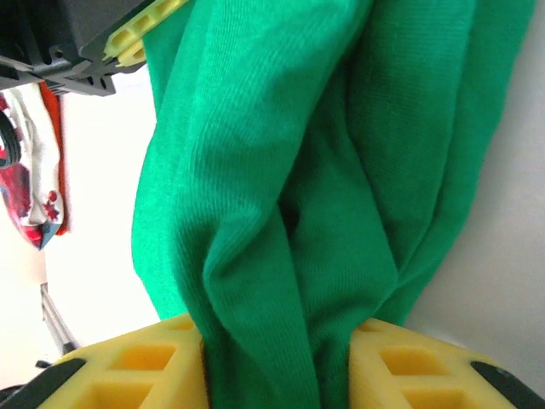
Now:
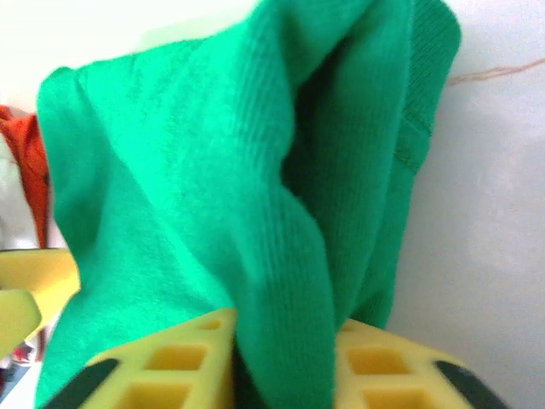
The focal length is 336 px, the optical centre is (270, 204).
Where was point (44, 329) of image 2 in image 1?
[66, 202]
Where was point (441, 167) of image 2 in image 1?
out of view
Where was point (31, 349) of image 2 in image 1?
[58, 212]
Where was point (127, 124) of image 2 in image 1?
out of view
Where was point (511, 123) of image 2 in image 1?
out of view
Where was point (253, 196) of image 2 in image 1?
out of view
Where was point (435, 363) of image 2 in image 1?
on the gripper
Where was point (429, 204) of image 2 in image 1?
out of view
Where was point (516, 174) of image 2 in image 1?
out of view
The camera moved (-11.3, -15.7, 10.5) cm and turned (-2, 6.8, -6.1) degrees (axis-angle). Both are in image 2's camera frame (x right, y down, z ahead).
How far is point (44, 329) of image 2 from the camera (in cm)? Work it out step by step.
Same point in image 1: (66, 202)
Lens distortion: small
With the camera's turn undone = (66, 202) rotated by (2, -6.8, 6.1) degrees = (9, 164)
Disparity in y = 164 - 329 = -165 px
Pixels from centre = 164 - 204 = -40 px
Depth = (focal length * move down - pixels from centre * move ahead) / disparity = (336 * (-15.7) - (-40) * 10.5) / (-165) = (-5275.2 - (-420)) / (-165) = -4855.2 / (-165) = 29.4 cm
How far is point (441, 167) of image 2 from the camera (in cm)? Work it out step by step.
Same point in image 1: out of view, so can't triangulate
Depth by eye ~ 8.1 cm
